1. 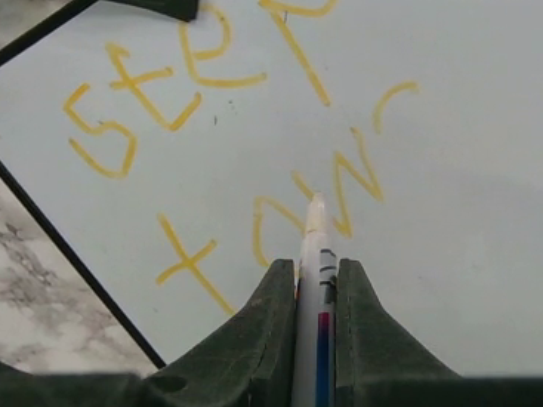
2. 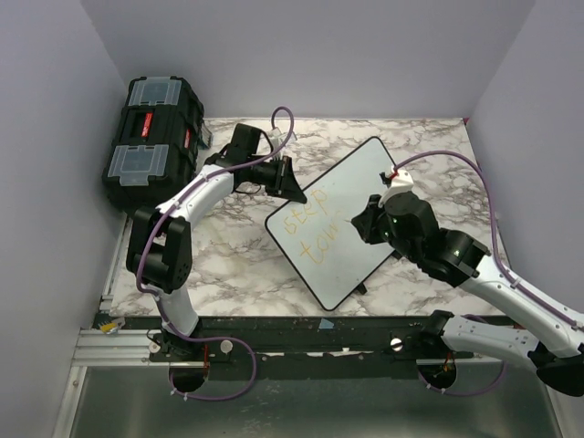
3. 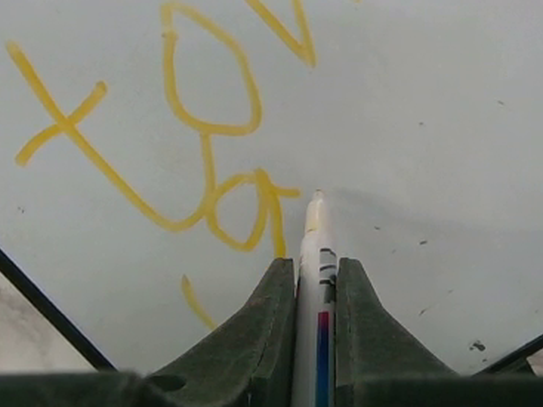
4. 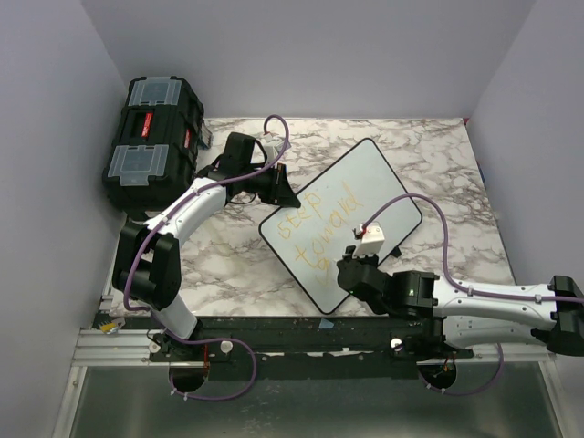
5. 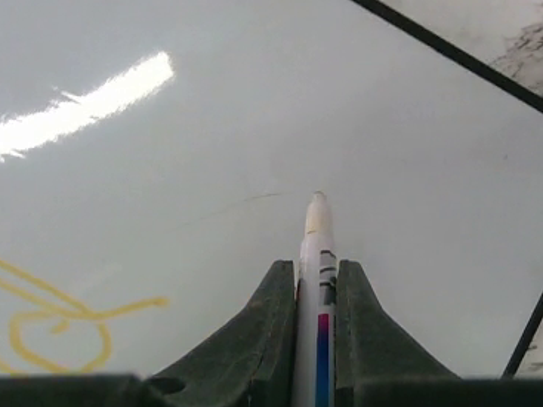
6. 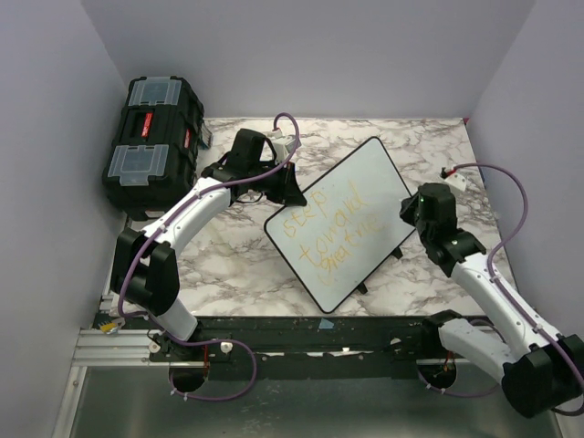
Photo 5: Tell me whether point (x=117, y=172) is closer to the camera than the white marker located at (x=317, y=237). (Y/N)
N.
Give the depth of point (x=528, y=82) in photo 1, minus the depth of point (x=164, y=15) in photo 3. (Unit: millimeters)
75 millimetres.
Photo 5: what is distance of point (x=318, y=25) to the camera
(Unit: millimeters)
225 millimetres.
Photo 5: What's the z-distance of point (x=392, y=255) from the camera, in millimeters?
238 millimetres.
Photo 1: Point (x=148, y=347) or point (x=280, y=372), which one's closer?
Point (x=280, y=372).
